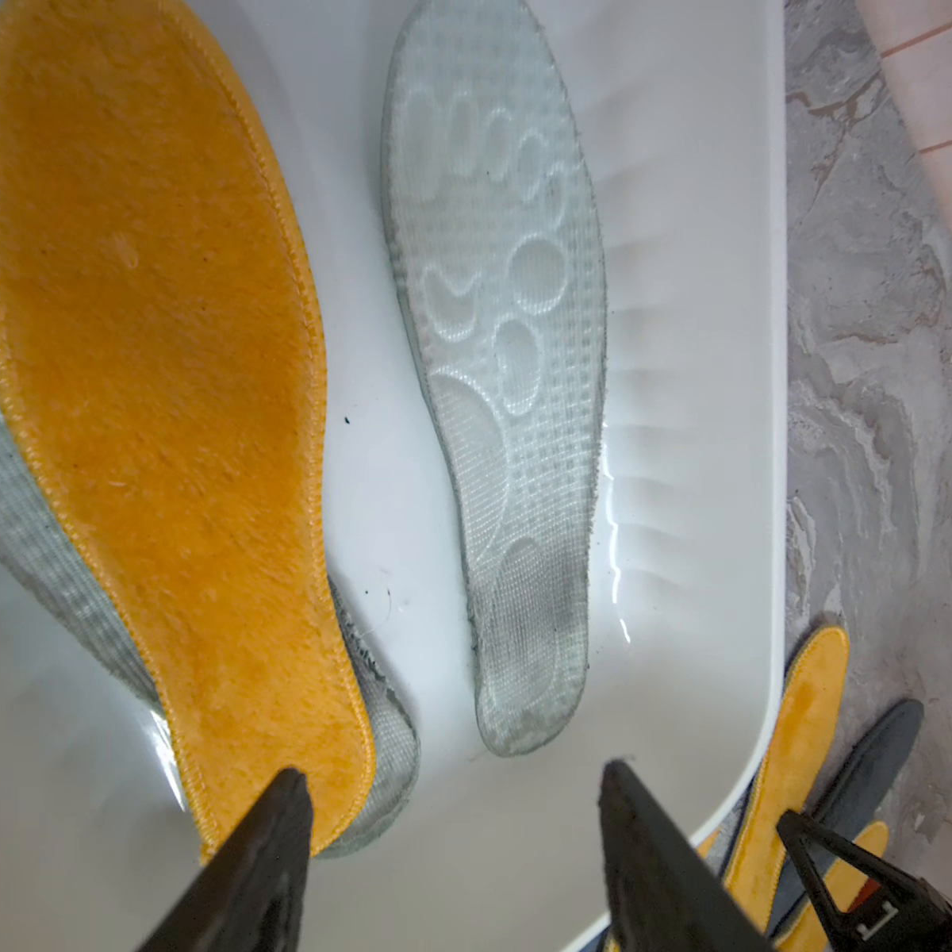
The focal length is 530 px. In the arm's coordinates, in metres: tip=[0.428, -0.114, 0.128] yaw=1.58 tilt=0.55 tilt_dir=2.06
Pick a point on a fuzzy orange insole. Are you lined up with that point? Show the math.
Fuzzy orange insole: at (150, 325)
Where the gripper would land: (328, 602)
Error right in the image ≈ -0.040 m
Error up in the image ≈ 0.077 m
Image right, in the arm's axes = (cos(yaw), sin(yaw)) = (cos(1.58), sin(1.58)) = (-0.009, 1.000)
Image up, in the arm's axes = (-sin(yaw), cos(yaw)) = (-1.000, -0.009)
Move = error right × image right + error up × image up = -0.040 × (-0.009, 1.000) + 0.077 × (-1.000, -0.009) = (-0.077, -0.041) m
Target = tip + move = (0.428, -0.114) + (-0.077, -0.041) = (0.351, -0.155) m
Length of the move = √((-0.077)² + (-0.041)²) = 0.087 m
Lined up (within 0.02 m)? 0.087 ≥ 0.02, so no
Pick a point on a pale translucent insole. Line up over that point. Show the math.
Pale translucent insole: at (494, 239)
Where the gripper would land: (328, 602)
Error right in the image ≈ 0.067 m
Error up in the image ≈ 0.107 m
Image right, in the arm's axes = (cos(yaw), sin(yaw)) = (cos(1.58), sin(1.58)) = (-0.009, 1.000)
Image up, in the arm's axes = (-sin(yaw), cos(yaw)) = (-1.000, -0.009)
Move = error right × image right + error up × image up = 0.067 × (-0.009, 1.000) + 0.107 × (-1.000, -0.009) = (-0.108, 0.066) m
Target = tip + move = (0.428, -0.114) + (-0.108, 0.066) = (0.320, -0.048) m
Length of the move = √((-0.108)² + 0.066²) = 0.127 m
Lined up already (within 0.02 m)? 0.127 ≥ 0.02, so no
